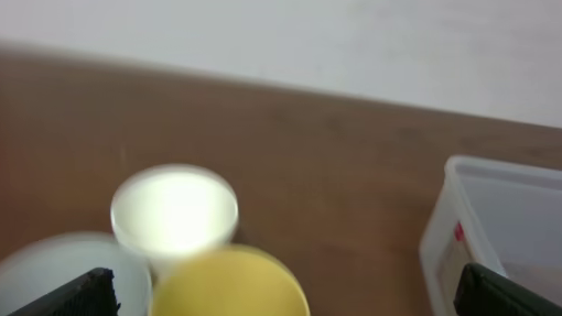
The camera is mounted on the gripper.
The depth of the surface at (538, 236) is 12.6 in.
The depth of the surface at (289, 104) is 22.0 in.
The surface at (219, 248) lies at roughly 7.9 in from the camera.
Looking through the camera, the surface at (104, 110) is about 18.7 in away.
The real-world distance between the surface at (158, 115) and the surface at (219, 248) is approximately 12.9 in.
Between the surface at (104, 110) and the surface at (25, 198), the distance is 7.1 in.
